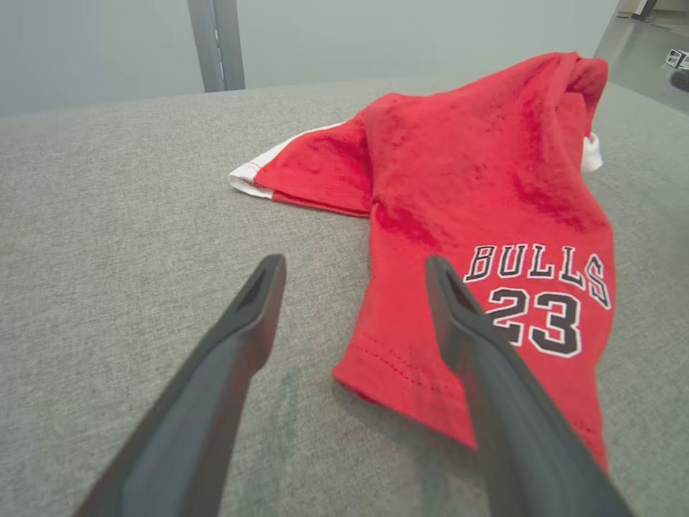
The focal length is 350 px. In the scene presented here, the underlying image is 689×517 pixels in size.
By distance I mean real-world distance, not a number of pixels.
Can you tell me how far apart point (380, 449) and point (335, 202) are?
128 millimetres

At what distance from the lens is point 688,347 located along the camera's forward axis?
0.172 m

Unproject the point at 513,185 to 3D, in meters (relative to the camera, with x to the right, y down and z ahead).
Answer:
(0.091, -0.039, 0.186)

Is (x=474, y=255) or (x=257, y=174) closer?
(x=474, y=255)

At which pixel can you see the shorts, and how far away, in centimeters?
[496,179], 18.7 centimeters

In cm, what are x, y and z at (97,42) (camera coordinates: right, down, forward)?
(-36.4, -31.9, 48.9)

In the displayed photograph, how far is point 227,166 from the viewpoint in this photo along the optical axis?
0.749 ft

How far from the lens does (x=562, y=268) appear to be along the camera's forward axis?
0.148 m

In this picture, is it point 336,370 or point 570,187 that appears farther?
point 570,187

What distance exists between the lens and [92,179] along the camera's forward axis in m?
0.210

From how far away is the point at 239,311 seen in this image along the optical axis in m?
0.082

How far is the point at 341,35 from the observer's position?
2.081 feet

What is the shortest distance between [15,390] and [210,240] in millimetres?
97

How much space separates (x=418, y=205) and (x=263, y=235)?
3.25 inches

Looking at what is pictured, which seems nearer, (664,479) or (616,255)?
(664,479)

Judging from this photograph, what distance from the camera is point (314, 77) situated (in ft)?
2.192

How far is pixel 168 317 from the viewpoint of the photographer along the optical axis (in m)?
0.150

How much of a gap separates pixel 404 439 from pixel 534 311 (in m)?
0.069
